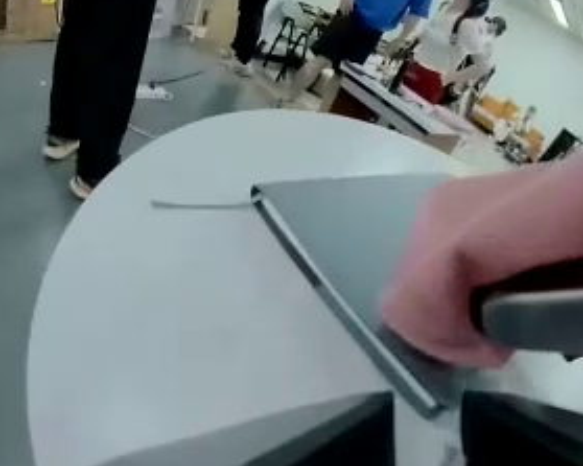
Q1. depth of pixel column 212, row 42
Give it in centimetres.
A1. 275.6 centimetres.

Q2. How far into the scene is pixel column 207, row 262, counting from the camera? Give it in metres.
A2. 0.163 metres.

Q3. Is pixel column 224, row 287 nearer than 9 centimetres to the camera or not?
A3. Nope.

